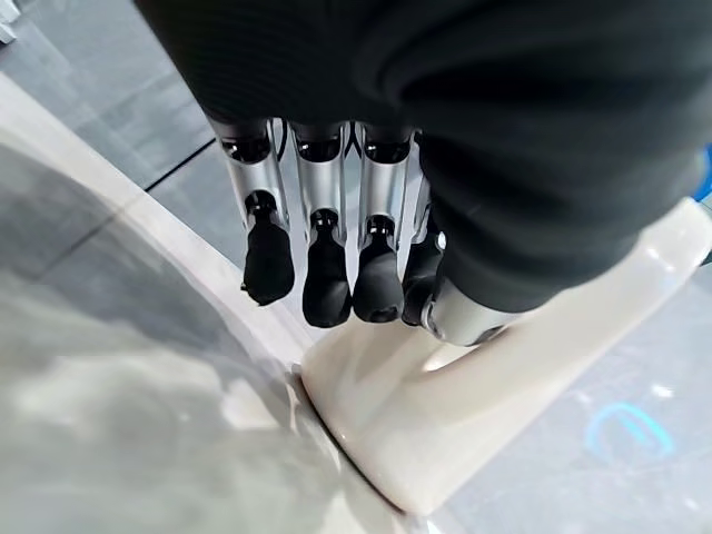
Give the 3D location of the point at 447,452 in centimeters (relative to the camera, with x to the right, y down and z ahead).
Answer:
(3.3, 6.5, 13.7)

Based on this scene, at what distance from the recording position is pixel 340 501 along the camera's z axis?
0.401ft

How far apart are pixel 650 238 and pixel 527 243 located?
9.9cm

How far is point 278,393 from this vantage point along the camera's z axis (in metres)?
0.140

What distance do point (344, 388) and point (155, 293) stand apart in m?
0.080

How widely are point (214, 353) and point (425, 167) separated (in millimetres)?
85

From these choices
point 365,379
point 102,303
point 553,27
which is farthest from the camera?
point 365,379

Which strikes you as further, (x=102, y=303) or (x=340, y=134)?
(x=340, y=134)

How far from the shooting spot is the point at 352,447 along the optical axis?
143 mm

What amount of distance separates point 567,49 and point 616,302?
4.61 inches

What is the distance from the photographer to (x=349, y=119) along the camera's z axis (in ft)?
0.237

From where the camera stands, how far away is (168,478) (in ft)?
0.217

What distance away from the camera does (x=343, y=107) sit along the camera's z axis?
2.72 inches

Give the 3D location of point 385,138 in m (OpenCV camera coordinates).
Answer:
(0.007, -0.048, 0.112)

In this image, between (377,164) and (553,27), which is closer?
(553,27)

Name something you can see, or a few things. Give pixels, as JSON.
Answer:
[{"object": "loop handle", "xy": [467, 402]}]

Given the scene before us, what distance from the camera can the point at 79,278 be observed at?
0.079 meters

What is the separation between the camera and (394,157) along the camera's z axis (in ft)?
0.393
